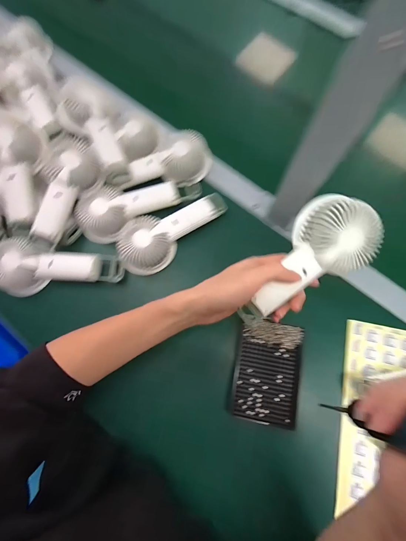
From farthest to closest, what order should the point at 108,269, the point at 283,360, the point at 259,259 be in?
the point at 108,269
the point at 283,360
the point at 259,259

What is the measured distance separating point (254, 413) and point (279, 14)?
99.8 cm

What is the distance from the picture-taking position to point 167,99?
82.5 cm

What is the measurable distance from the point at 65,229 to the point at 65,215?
21 millimetres

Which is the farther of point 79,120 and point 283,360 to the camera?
point 79,120

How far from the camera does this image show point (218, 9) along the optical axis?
0.70 meters

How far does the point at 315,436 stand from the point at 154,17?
3.347 ft

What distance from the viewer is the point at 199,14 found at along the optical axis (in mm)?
706

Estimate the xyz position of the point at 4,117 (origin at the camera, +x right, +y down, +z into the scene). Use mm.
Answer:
(-343, -265, 431)

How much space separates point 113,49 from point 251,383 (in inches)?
34.47

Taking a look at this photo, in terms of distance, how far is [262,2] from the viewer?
2.257 ft

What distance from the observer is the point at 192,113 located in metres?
0.88

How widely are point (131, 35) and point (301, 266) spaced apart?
0.81m

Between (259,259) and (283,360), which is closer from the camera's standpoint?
(259,259)

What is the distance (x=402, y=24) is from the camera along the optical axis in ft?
2.02

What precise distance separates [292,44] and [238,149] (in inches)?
12.93

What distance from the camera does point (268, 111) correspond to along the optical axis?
34.35 inches

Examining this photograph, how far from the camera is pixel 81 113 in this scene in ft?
1.30

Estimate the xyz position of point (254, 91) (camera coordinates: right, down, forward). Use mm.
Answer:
(175, -606, 844)

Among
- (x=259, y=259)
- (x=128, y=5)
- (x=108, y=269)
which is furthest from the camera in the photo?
(x=128, y=5)

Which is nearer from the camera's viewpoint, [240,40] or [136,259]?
[136,259]

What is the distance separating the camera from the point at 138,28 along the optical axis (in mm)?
675

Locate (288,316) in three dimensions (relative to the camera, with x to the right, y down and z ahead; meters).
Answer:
(0.141, 0.076, 0.409)
